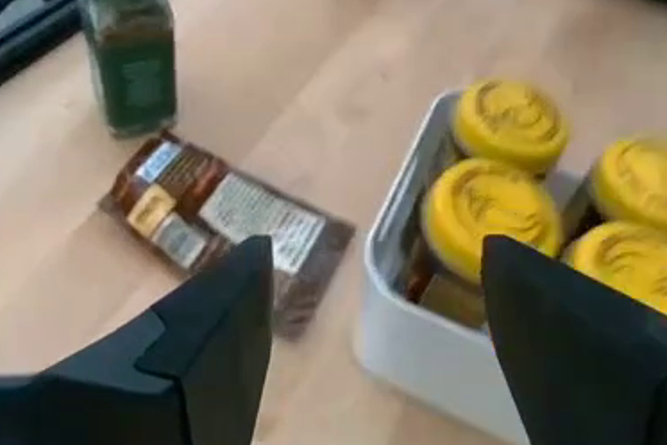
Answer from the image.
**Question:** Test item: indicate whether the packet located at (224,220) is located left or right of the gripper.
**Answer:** left

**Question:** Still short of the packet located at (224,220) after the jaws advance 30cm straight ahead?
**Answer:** No.

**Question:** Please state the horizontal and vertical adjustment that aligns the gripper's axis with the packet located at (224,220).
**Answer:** 6.4cm left, 8.0cm down.

